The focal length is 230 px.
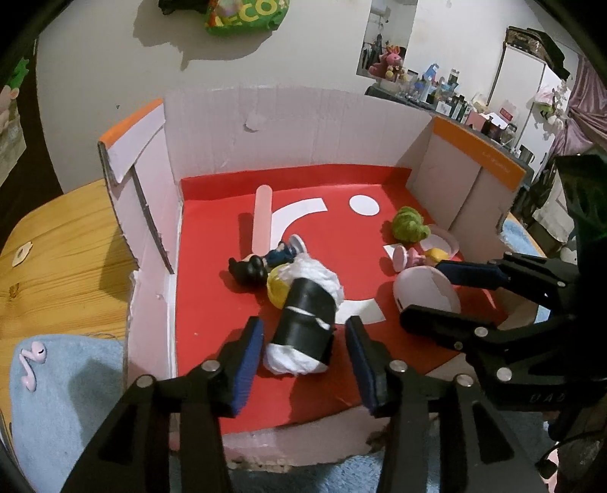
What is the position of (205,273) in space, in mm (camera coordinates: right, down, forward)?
(-71, 7, 156)

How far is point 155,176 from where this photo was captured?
126 millimetres

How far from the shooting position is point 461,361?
0.387 ft

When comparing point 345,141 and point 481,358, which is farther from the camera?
point 345,141

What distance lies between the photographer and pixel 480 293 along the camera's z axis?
16.6 centimetres

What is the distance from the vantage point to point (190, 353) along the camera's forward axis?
0.118 m

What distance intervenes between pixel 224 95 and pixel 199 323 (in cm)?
17.2

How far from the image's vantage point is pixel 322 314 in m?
0.113

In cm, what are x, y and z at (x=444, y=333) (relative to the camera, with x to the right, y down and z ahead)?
(6.9, 3.4, 9.6)

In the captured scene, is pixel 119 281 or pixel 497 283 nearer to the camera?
pixel 497 283

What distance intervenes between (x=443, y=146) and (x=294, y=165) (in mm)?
167

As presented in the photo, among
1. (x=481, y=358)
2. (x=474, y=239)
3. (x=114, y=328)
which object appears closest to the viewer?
(x=481, y=358)

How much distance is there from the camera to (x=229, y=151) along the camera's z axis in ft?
0.593

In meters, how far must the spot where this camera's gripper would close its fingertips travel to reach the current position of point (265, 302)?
0.031

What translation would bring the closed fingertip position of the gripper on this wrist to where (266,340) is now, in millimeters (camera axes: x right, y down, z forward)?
(-22, 10, 0)

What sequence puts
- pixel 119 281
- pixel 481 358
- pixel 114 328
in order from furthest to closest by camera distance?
pixel 119 281 → pixel 114 328 → pixel 481 358

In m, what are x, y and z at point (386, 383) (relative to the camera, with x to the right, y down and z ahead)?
(0.026, 0.038, 0.064)

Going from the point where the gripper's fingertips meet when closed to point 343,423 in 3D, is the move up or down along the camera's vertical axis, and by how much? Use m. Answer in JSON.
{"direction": "down", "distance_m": 0.043}

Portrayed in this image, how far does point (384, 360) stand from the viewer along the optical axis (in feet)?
0.245

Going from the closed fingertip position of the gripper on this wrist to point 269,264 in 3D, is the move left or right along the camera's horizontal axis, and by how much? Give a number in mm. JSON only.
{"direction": "left", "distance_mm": 22}

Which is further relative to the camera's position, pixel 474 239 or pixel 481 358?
pixel 474 239

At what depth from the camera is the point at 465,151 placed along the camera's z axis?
0.173 metres

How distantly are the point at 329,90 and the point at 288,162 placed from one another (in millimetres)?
80

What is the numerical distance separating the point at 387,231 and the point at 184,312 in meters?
0.182

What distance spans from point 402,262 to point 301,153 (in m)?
0.135

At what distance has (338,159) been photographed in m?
0.218

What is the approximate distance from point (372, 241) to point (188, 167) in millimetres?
176
